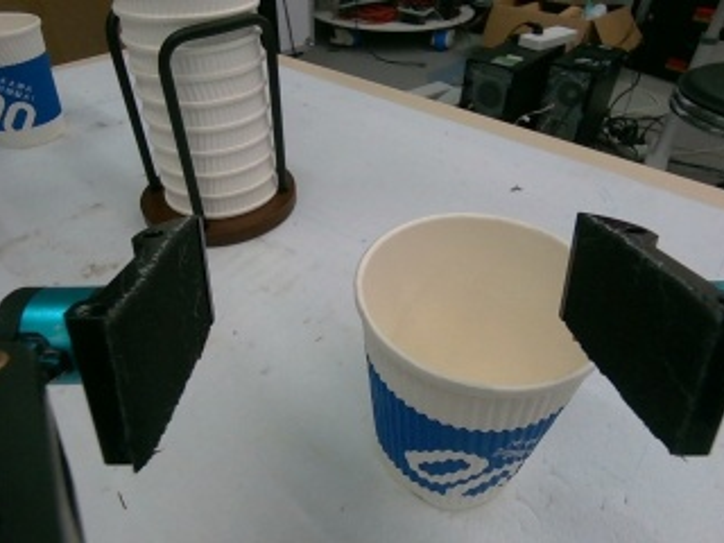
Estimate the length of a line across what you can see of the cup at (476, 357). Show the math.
Real span ≈ 9.9 cm
Edges: (455, 215), (497, 488)
Span in pixels = √((497 - 455)² + (488 - 215)²) = 276 px
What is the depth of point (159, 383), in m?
0.083
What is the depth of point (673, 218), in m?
0.339
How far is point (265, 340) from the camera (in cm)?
25.3
